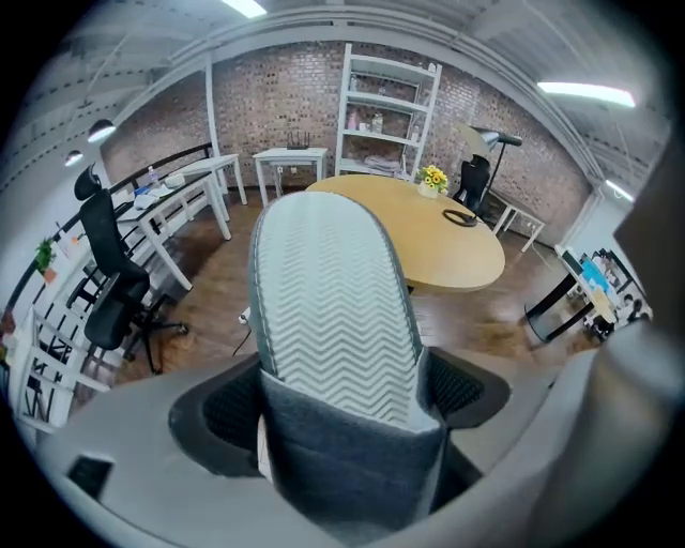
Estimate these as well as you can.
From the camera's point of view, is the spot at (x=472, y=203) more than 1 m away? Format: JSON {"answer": true}
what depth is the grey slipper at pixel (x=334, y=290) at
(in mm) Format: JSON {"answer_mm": 83}
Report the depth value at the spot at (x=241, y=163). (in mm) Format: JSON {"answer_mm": 2277}
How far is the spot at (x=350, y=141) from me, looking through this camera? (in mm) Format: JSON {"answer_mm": 1996}
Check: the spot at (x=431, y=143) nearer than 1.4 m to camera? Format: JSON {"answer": false}
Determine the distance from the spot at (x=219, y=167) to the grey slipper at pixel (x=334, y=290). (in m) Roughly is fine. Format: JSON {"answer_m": 2.36}
